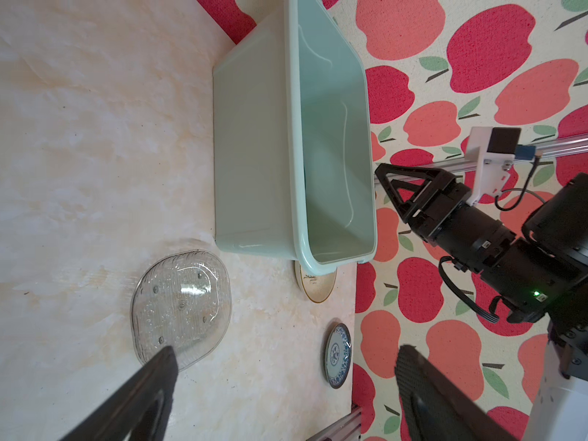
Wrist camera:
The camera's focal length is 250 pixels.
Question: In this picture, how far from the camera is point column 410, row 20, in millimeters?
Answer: 437mm.

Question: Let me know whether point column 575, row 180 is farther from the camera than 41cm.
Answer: No.

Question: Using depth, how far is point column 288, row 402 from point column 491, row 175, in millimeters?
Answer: 527mm.

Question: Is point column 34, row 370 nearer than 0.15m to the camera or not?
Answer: No.

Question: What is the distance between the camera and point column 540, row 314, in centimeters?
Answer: 24.7cm.

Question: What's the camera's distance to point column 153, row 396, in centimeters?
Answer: 7.8cm.

